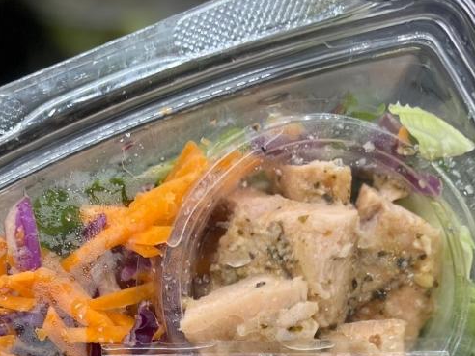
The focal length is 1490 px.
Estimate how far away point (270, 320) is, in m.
0.339
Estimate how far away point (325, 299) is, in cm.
34.2
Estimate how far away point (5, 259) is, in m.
0.342
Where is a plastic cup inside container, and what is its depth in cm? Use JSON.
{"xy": [365, 166], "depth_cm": 35.3}
